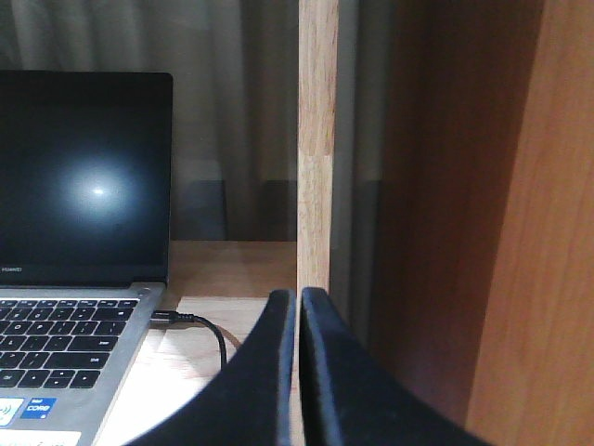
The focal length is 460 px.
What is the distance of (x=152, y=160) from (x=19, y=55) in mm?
266

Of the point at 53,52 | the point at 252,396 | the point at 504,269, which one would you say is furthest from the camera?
the point at 53,52

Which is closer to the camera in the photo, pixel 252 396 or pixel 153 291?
pixel 252 396

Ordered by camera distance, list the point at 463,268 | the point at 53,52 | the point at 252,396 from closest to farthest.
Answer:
1. the point at 252,396
2. the point at 463,268
3. the point at 53,52

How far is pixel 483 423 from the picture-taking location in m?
0.38

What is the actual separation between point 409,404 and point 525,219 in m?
0.32

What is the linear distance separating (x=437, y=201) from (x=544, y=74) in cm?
19.9

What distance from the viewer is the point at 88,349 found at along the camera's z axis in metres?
0.37

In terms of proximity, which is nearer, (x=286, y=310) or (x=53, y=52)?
(x=286, y=310)

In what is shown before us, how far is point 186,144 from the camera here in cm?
61.8

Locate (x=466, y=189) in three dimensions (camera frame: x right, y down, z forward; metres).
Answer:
(0.157, -0.016, 0.428)

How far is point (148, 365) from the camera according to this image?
1.216 feet

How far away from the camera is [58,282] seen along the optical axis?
469 mm

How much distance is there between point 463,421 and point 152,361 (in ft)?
0.87

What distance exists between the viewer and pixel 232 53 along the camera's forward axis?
1.981ft

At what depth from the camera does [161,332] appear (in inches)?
16.15

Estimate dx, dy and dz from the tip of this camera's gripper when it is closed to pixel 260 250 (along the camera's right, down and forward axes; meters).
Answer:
(-0.044, 0.023, 0.433)

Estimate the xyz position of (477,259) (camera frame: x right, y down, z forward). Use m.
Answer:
(0.160, 0.047, 0.409)

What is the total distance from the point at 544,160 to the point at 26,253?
0.48 m

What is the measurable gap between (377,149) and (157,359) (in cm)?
45.8

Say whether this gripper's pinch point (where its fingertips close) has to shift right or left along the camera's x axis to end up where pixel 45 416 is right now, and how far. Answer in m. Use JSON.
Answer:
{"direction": "left", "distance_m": 0.169}

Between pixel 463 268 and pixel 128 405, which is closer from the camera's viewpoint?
pixel 128 405

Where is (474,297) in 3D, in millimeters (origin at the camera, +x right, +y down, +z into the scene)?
(153, 79, 400)

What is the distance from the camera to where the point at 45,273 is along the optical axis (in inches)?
18.52

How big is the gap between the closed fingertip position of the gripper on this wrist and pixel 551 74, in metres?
0.28

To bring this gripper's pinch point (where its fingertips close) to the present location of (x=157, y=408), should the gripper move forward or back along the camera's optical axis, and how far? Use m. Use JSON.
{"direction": "forward", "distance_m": 0.213}

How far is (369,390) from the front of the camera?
0.239 feet
